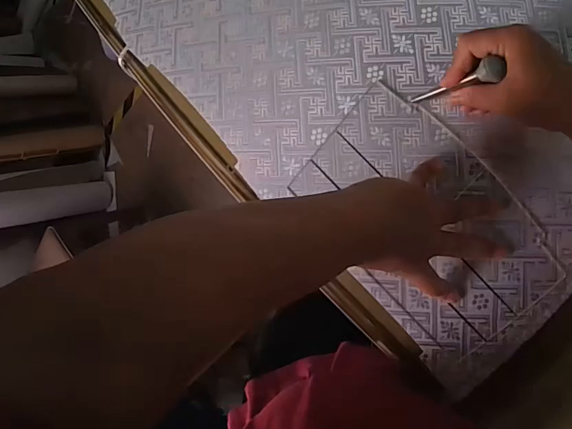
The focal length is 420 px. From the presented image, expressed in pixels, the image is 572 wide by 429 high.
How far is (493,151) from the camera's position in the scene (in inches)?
14.22

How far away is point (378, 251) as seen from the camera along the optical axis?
0.302 meters

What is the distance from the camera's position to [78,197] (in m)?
1.562

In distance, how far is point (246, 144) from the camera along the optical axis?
17.62 inches

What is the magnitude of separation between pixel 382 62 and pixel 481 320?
0.277m

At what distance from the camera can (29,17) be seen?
5.971ft

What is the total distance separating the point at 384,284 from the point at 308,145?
0.158 meters

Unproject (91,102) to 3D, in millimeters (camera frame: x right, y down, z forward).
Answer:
(-887, -476, 1712)

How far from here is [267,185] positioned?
442 millimetres

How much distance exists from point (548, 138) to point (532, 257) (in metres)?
0.116

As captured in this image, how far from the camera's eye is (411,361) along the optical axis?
16.07 inches

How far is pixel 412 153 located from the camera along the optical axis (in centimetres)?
38.8

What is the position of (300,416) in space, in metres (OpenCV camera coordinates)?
(0.009, 0.182, 0.348)

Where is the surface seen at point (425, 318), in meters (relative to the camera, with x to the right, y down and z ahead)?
(0.136, 0.106, 0.396)

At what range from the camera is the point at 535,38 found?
0.257 metres
